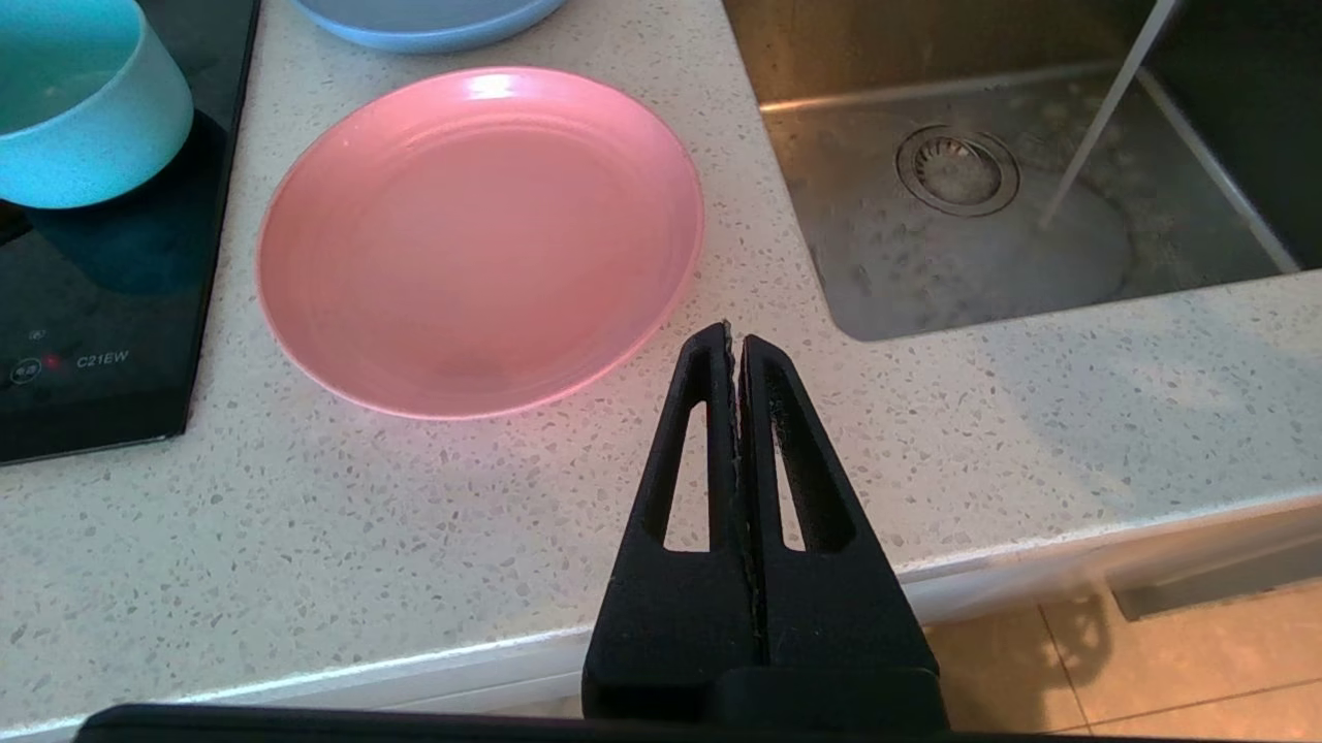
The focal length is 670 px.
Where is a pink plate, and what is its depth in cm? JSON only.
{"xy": [479, 236], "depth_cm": 34.6}
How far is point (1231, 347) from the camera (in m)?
0.305
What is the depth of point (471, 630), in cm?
25.5
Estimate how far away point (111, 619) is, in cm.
25.9
